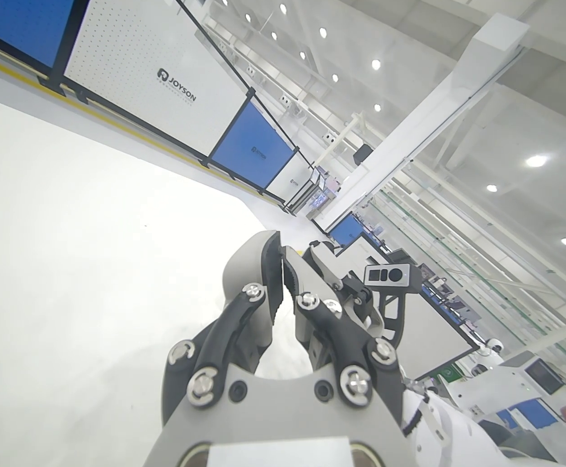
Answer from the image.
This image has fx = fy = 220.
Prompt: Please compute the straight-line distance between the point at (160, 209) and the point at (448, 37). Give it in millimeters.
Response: 3757 mm

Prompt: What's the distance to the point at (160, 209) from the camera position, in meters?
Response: 0.363 m

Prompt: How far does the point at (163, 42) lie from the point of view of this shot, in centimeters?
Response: 155.4 cm

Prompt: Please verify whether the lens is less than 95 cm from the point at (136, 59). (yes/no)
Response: No

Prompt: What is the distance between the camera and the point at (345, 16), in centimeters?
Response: 326.5 cm

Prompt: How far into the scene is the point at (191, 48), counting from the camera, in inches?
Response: 65.9 in

